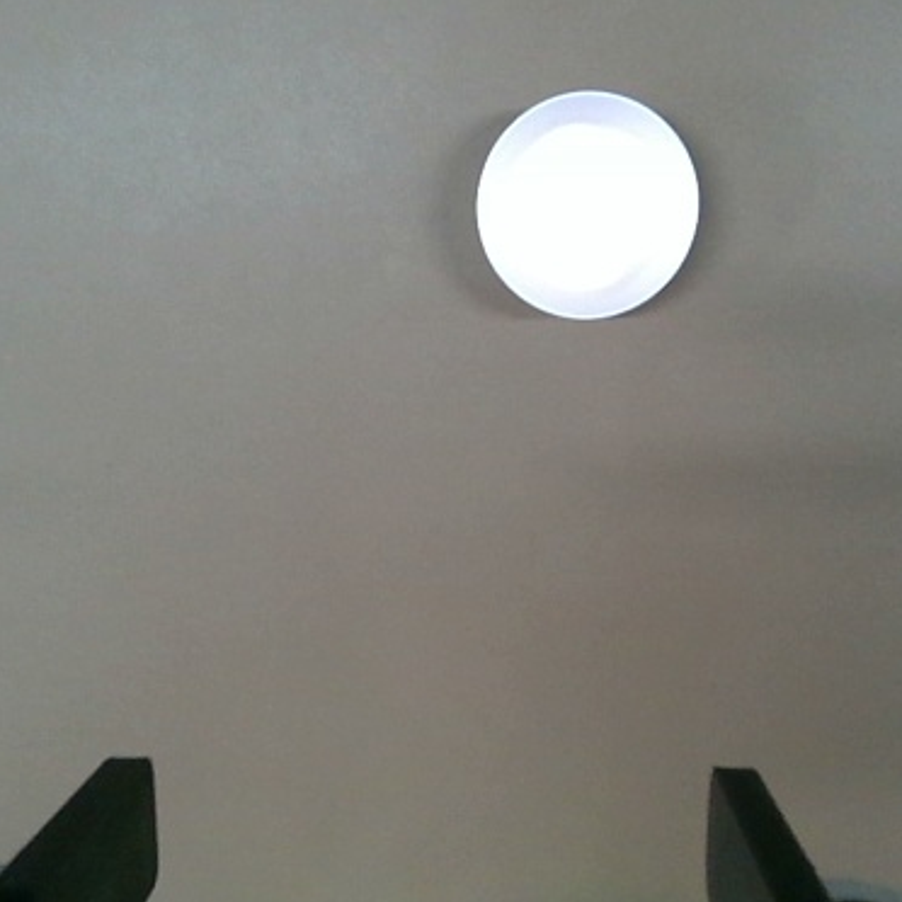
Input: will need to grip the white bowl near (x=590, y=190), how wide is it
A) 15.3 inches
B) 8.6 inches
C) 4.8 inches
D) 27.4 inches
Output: C) 4.8 inches
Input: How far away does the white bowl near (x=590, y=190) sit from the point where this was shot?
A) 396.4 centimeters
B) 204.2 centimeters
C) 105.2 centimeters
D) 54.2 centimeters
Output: D) 54.2 centimeters
